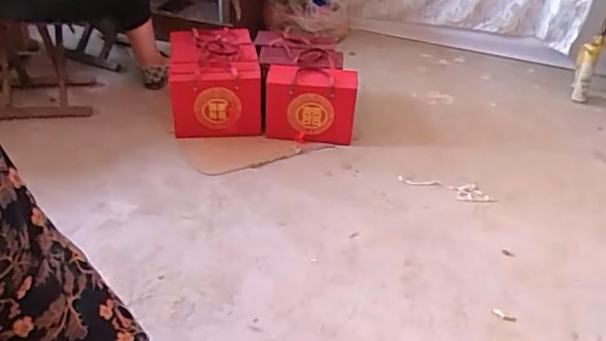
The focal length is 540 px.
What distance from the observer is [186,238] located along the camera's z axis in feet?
4.060

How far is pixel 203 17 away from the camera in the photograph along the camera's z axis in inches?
79.88

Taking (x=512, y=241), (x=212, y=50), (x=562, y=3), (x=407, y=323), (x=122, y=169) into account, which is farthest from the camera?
(x=562, y=3)

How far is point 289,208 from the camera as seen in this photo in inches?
52.76

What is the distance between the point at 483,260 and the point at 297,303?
44.4 cm

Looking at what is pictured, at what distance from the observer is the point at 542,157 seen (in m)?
1.588

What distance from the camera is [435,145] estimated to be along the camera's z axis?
1631 mm

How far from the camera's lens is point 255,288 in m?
1.121

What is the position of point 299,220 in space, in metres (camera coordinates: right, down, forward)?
(-0.008, 0.122, 1.308)

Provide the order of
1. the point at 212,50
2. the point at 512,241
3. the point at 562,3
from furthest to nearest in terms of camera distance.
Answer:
the point at 562,3, the point at 212,50, the point at 512,241

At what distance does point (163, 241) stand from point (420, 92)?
1.076 metres

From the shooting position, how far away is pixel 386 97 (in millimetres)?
1854

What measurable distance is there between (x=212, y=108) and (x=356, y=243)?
58.1cm

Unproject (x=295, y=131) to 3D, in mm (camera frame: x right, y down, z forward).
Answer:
(-21, -115, 1564)

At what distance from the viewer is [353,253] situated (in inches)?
47.93

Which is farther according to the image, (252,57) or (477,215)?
(252,57)

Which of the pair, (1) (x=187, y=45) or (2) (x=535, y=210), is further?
(1) (x=187, y=45)

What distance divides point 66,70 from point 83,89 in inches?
2.96

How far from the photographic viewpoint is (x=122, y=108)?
1.698 meters

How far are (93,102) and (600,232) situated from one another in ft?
4.881

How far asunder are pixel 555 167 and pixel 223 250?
0.998 metres

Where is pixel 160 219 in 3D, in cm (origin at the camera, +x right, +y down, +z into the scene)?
(-34.7, 12.0, 130.8)

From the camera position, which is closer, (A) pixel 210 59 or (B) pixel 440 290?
(B) pixel 440 290
